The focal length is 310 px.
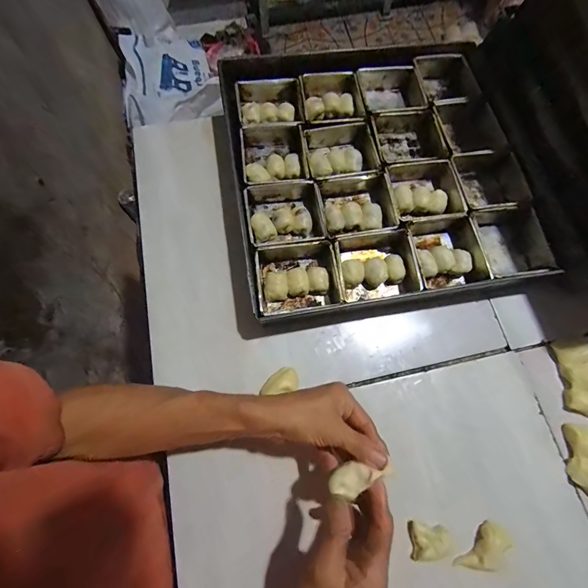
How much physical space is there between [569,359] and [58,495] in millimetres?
602

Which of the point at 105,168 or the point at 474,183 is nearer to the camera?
the point at 474,183

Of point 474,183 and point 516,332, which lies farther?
point 474,183

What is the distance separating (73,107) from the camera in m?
0.875

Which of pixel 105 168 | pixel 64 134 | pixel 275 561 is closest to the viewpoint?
pixel 275 561

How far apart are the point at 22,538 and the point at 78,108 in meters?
1.058

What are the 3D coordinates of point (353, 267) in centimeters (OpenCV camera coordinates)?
(8.5, -3.8, 44.3)

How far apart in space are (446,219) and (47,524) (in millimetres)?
554

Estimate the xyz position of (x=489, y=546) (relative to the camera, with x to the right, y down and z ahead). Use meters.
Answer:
(0.222, 0.288, 0.351)

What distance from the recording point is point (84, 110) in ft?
2.980

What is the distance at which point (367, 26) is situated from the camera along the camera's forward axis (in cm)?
198.1

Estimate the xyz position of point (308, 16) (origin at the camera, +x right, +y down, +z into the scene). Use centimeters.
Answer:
(9.2, -170.7, 189.7)

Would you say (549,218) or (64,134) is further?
(64,134)

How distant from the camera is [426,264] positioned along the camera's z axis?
1.454 feet

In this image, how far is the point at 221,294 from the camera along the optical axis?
69.2 centimetres

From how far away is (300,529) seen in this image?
36.7 cm

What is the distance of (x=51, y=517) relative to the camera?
25.0cm

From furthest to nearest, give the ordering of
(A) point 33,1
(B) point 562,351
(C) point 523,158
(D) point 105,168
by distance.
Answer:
(D) point 105,168
(A) point 33,1
(C) point 523,158
(B) point 562,351

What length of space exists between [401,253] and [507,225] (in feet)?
0.594

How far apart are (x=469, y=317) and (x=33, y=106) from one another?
119.4 centimetres

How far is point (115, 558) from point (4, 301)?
574 millimetres

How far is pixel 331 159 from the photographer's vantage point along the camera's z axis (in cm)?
51.4

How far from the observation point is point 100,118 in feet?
3.290
